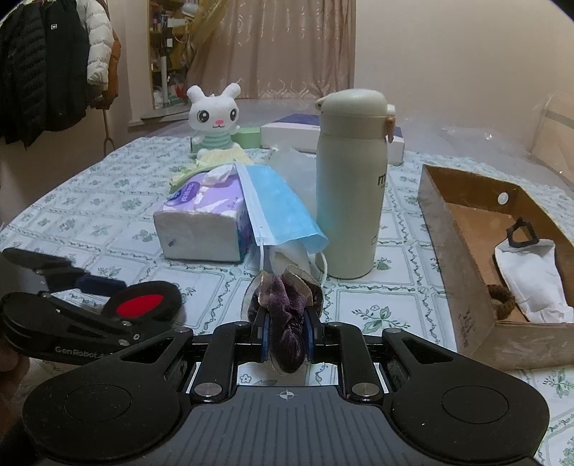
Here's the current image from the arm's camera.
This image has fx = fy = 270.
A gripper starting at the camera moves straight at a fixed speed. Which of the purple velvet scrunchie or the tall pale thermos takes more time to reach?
the tall pale thermos

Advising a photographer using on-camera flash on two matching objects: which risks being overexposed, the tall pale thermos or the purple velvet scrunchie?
the purple velvet scrunchie

